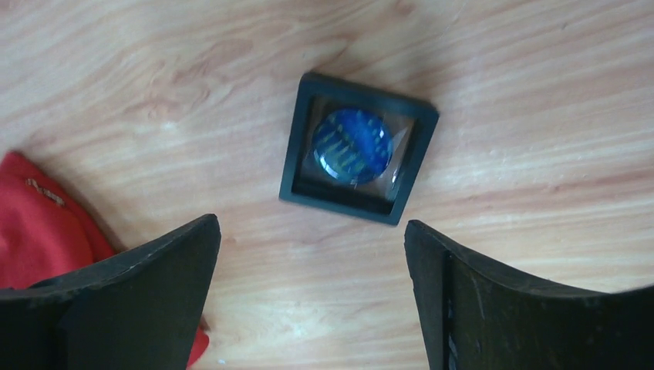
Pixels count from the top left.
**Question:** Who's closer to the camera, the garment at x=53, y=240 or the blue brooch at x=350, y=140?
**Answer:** Of the garment at x=53, y=240 and the blue brooch at x=350, y=140, nearest the camera position is the blue brooch.

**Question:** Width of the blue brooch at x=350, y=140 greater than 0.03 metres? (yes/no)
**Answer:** Yes

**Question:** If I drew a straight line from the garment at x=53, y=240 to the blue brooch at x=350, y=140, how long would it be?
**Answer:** The Euclidean distance from the garment at x=53, y=240 to the blue brooch at x=350, y=140 measures 8.1 inches.

